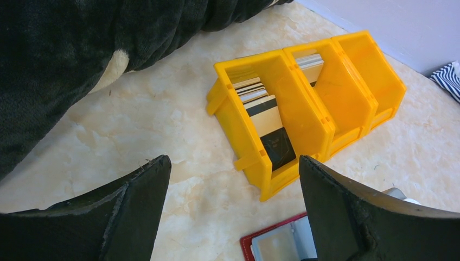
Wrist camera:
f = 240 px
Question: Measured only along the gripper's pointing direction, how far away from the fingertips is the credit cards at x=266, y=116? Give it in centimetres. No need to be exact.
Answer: 16 centimetres

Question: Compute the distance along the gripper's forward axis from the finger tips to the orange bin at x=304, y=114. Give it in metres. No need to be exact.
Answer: 0.15 metres

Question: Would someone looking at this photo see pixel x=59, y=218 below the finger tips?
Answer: yes

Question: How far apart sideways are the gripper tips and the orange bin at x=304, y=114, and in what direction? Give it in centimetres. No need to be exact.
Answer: 10 centimetres right

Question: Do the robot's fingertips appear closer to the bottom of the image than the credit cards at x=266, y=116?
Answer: yes

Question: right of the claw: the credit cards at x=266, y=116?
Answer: yes

